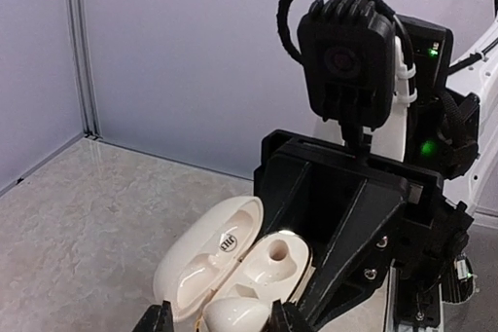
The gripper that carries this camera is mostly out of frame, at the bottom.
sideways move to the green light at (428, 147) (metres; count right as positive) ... 0.157
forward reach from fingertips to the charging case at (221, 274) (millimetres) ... 19
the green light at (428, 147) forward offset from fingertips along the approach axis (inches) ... 5.4
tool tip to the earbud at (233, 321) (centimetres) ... 0.8
